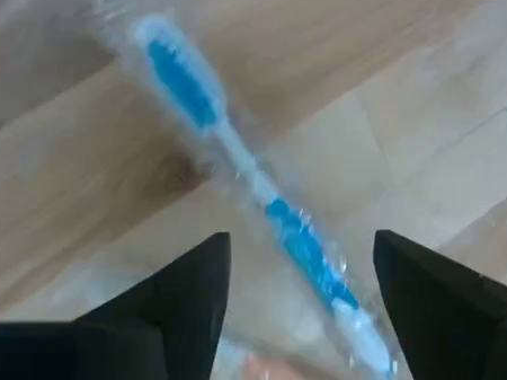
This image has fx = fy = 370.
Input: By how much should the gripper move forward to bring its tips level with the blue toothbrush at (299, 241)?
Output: roughly 0.023 m
